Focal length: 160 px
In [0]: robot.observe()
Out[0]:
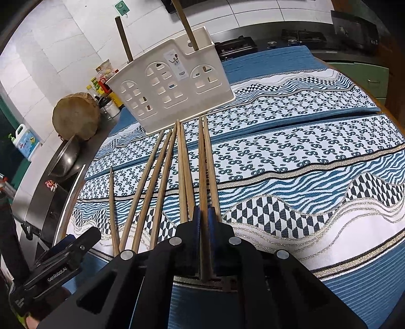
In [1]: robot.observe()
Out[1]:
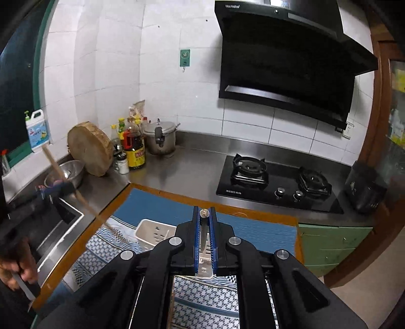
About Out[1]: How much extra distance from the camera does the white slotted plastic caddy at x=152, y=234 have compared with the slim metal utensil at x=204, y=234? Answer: Approximately 10.3 in.
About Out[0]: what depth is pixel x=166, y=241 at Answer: Approximately 3.1 in.
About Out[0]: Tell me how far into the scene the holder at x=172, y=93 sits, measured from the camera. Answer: Approximately 9.1 in.
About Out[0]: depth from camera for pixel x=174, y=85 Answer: Approximately 8.6 in.
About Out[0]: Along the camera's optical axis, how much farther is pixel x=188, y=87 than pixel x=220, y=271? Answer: Approximately 6.3 in.
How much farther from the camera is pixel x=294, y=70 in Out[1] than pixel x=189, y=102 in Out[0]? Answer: 15.0 in.
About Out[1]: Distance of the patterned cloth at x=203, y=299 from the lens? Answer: Approximately 11.9 in.
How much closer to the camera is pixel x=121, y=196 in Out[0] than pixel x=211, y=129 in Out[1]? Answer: 32.4 in.
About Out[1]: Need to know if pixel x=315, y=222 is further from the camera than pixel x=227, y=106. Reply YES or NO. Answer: NO.
